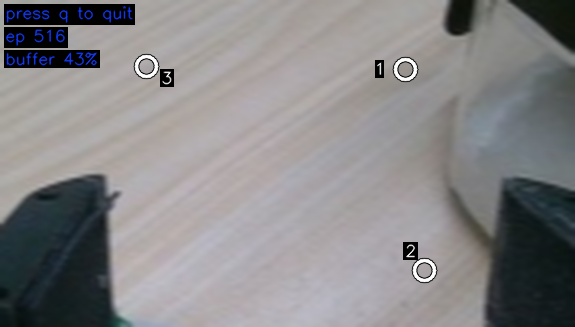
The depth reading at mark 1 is 241 millimeters.
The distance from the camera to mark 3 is 248 millimeters.
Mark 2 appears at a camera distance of 182 millimeters.
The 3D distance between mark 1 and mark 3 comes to 89 millimeters.
